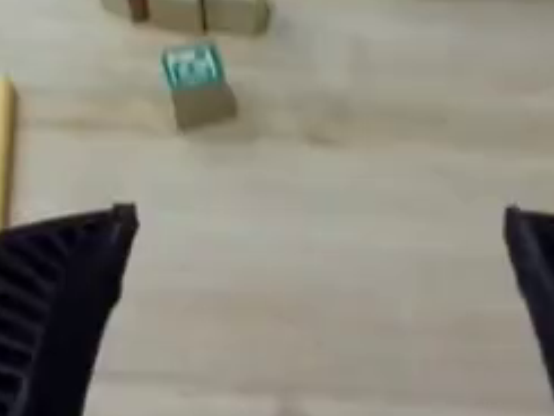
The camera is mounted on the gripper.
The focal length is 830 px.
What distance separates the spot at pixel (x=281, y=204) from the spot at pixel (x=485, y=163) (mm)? roughly 107 mm
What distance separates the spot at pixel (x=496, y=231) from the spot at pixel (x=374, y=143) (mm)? roughly 78 mm
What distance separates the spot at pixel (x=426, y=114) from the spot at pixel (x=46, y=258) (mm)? roughly 313 mm
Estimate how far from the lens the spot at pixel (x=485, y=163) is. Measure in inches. About 16.6 in.
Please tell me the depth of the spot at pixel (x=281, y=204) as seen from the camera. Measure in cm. 40.8 cm.
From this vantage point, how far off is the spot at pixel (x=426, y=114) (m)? Close to 0.442 m.
